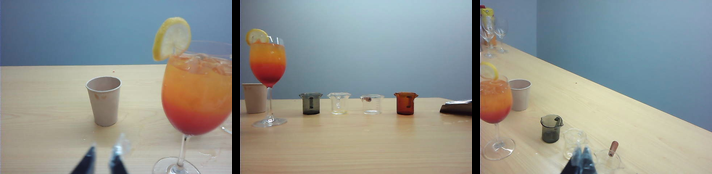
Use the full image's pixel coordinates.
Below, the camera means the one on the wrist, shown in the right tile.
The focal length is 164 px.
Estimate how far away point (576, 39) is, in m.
1.94
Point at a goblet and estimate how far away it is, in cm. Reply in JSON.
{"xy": [494, 102], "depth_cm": 33.7}
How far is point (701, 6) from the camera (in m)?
1.27
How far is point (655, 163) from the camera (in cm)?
47.6
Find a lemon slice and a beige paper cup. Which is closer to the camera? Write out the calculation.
Lemon slice: pixel (488, 70), depth ≈ 35.6 cm
Beige paper cup: pixel (520, 94), depth ≈ 54.1 cm
Comparison: 35.6 < 54.1
Closer to the camera: lemon slice
